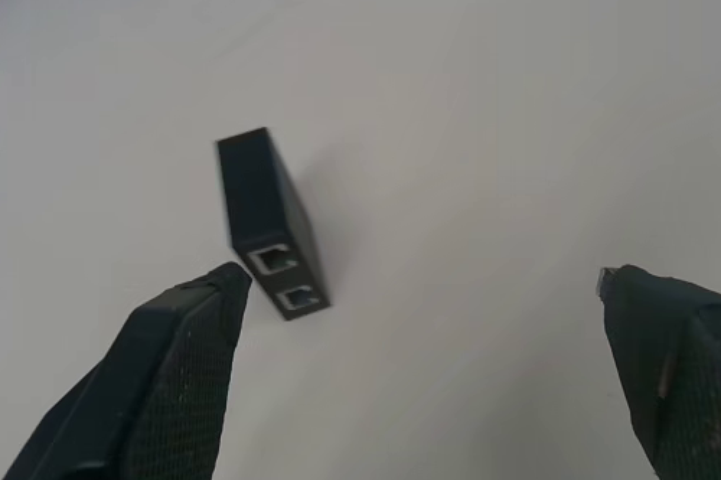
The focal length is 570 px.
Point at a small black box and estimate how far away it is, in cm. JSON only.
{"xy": [271, 238], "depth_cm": 16.6}
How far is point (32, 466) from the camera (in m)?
0.06
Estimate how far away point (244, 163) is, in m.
0.18
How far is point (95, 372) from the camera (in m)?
0.07
